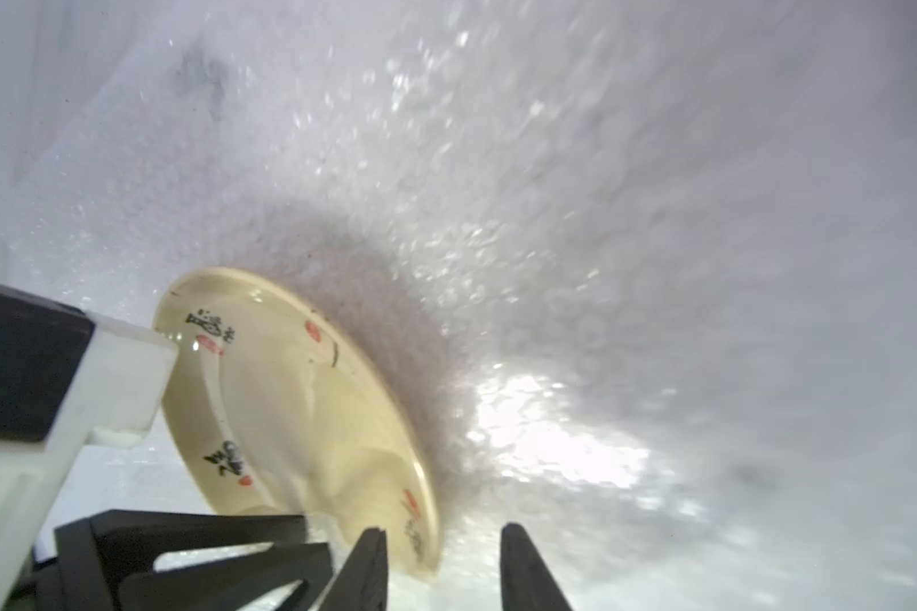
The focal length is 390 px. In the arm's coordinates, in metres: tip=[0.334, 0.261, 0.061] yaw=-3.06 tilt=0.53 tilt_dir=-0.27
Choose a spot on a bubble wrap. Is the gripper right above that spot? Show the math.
Bubble wrap: at (634, 218)
Going straight down, the gripper lands at: (505, 454)
Gap right in the picture ≈ 0.030 m
Gap up in the picture ≈ 0.074 m
Picture right, in the arm's axes = (cos(yaw), sin(yaw)) = (cos(-3.06), sin(-3.06)) = (-0.997, -0.082)
Picture up, in the arm's axes = (-sin(yaw), cos(yaw)) = (0.082, -0.997)
Move = gap right × picture right + gap up × picture up = 0.030 × (-0.997, -0.082) + 0.074 × (0.082, -0.997) = (-0.024, -0.076) m
Target = tip + move = (0.334, 0.261) + (-0.024, -0.076) = (0.310, 0.185) m
Length of the move = √((-0.024)² + (-0.076)²) = 0.080 m
Lined up (within 0.02 m)? 0.080 ≥ 0.02, so no
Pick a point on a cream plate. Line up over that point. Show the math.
Cream plate: at (291, 430)
Going straight down, the gripper lands at: (505, 454)
Gap right in the picture ≈ -0.094 m
Gap up in the picture ≈ -0.011 m (measured parallel to the ground, though from here the point appears above the landing spot)
Picture right, in the arm's axes = (cos(yaw), sin(yaw)) = (cos(-3.06), sin(-3.06)) = (-0.997, -0.082)
Picture up, in the arm's axes = (-sin(yaw), cos(yaw)) = (0.082, -0.997)
Move = gap right × picture right + gap up × picture up = -0.094 × (-0.997, -0.082) + (-0.011) × (0.082, -0.997) = (0.093, 0.019) m
Target = tip + move = (0.334, 0.261) + (0.093, 0.019) = (0.427, 0.280) m
Length of the move = √(0.093² + 0.019²) = 0.095 m
Lined up already (within 0.02 m)? 0.095 ≥ 0.02, so no
